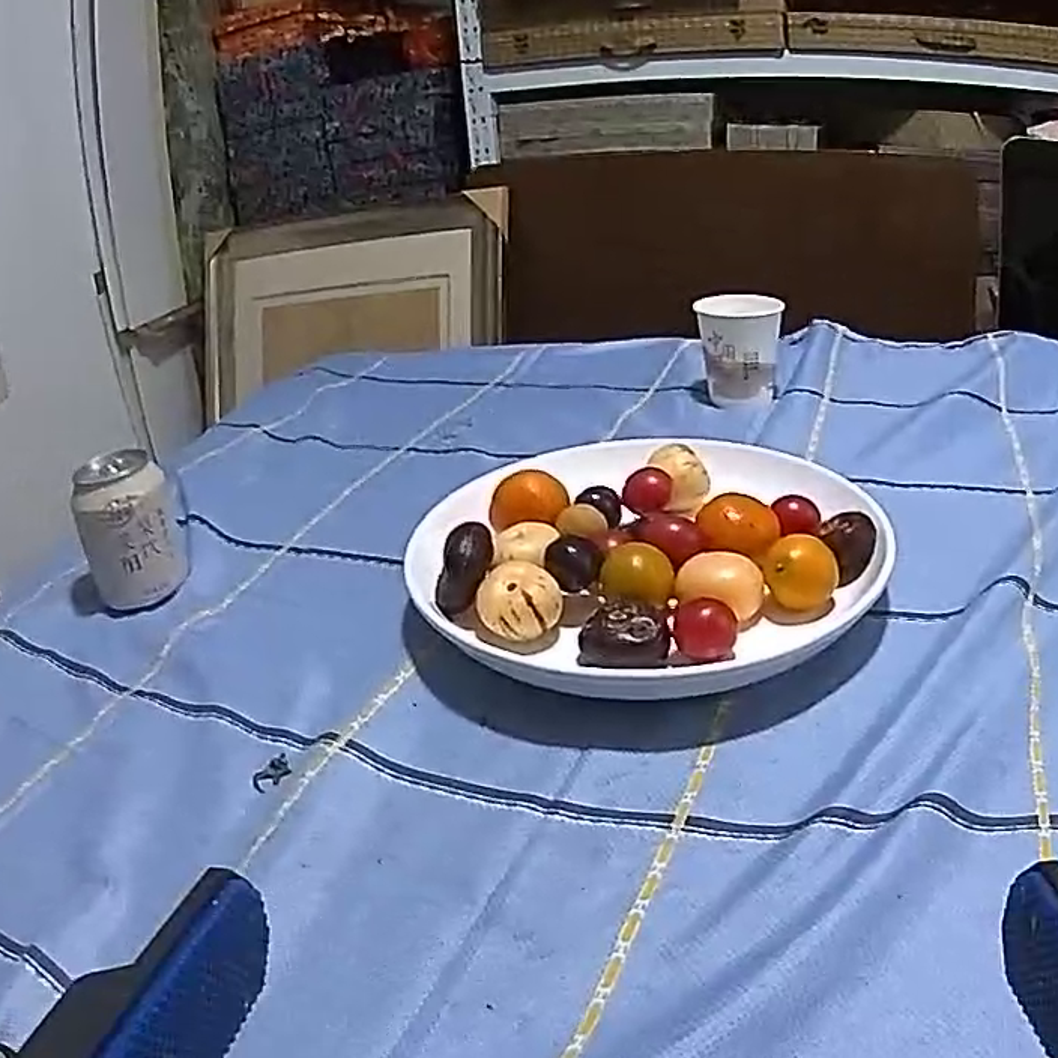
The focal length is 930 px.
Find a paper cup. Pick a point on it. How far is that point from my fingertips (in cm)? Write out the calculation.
Where the fingertips would meet: pixel (645, 870), depth ≈ 12.9 cm
Paper cup: pixel (737, 326), depth ≈ 70.3 cm
Forward = object depth - fingertip depth = 70.3 - 12.9 = 57.4 cm
Right of the fingertips ≈ 7.7 cm
Down from the fingertips ≈ -26.3 cm
Total distance = √(forward² + right² + down²) = √(57.4² + 7.7² + (-26.3)²) = 63.6 cm
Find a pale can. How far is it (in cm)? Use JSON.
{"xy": [126, 496], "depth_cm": 49.3}
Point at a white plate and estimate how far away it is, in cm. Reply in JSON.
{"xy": [544, 666], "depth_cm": 38.7}
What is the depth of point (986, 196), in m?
1.353
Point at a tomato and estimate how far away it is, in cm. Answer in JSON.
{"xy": [803, 571], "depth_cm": 44.6}
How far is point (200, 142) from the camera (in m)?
1.593
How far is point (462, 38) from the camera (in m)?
1.413
